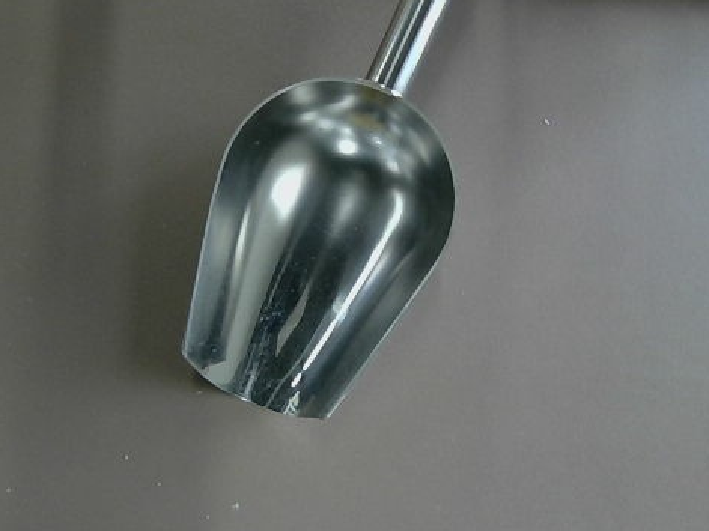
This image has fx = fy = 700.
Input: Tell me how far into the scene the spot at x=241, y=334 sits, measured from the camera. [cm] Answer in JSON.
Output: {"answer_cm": 29.6}
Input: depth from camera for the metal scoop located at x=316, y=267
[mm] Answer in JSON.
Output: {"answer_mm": 294}
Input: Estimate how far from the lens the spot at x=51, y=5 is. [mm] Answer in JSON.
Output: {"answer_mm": 319}
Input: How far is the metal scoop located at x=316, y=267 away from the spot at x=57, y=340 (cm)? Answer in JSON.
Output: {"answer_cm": 12.4}
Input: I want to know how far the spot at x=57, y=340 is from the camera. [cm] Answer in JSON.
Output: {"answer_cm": 31.4}
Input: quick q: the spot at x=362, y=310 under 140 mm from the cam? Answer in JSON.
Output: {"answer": false}
